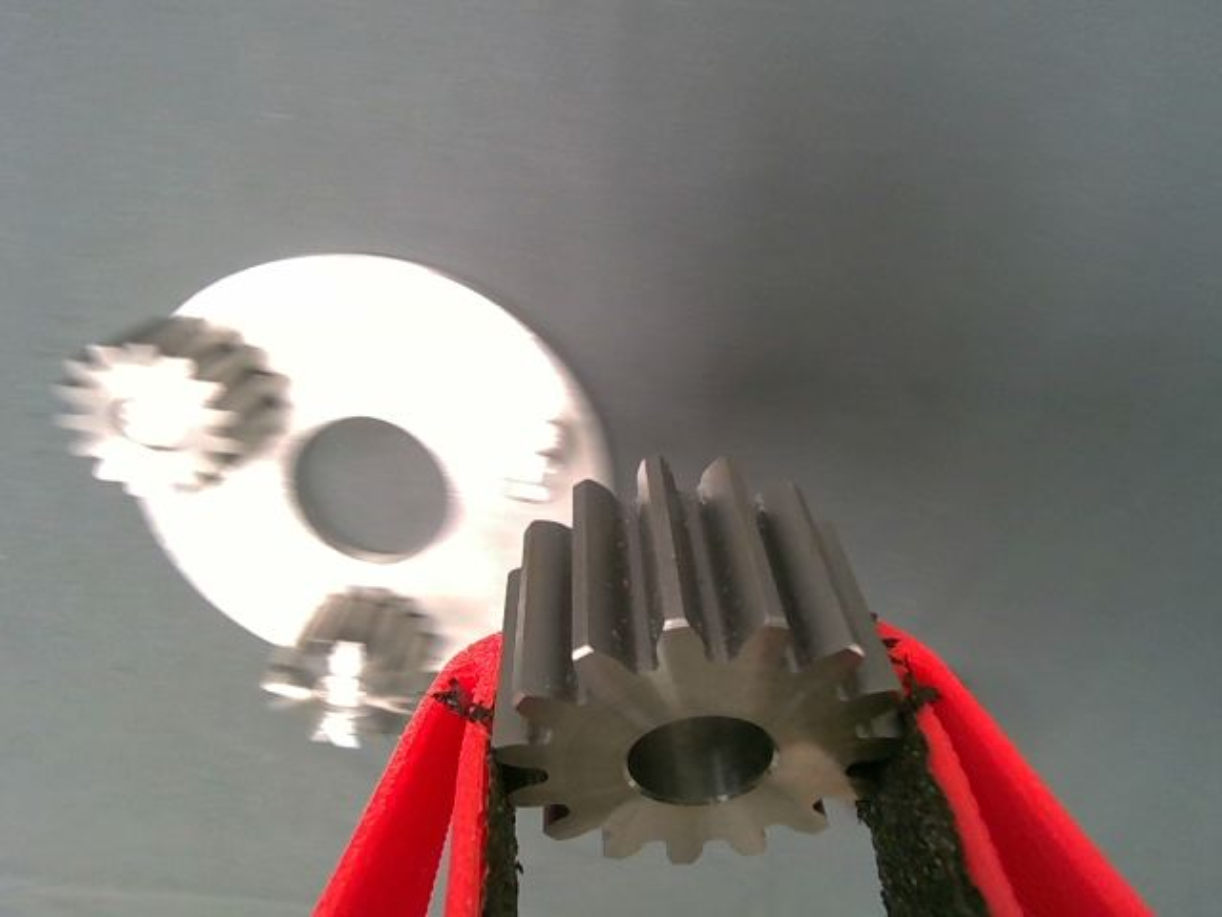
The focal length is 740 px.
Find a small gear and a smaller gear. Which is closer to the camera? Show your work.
Small gear: pixel (697, 679), depth ≈ 7.0 cm
Smaller gear: pixel (354, 663), depth ≈ 20.5 cm
Depths: 7.0 < 20.5
Closer: small gear
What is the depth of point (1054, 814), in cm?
6.1
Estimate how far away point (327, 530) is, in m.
0.224
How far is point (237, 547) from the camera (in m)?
0.219
